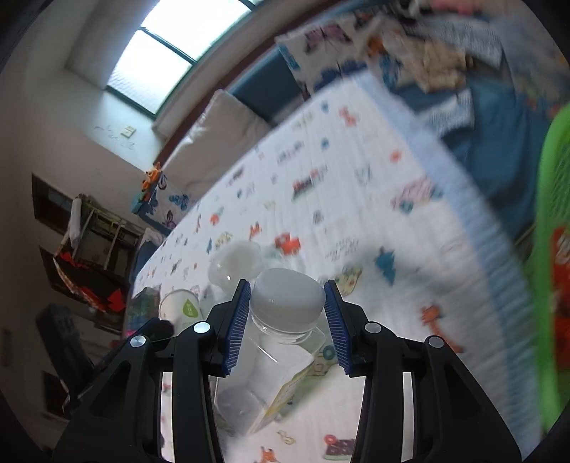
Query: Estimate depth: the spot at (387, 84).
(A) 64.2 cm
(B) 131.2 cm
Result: A
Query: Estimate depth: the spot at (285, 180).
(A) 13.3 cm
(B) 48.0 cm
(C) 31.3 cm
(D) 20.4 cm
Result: C
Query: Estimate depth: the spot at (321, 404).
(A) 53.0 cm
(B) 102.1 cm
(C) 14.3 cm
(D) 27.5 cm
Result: C
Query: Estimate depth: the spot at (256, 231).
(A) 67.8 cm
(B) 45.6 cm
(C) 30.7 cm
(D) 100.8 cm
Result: C
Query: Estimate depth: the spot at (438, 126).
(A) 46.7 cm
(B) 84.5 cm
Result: A
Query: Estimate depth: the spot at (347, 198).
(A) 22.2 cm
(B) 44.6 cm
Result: A
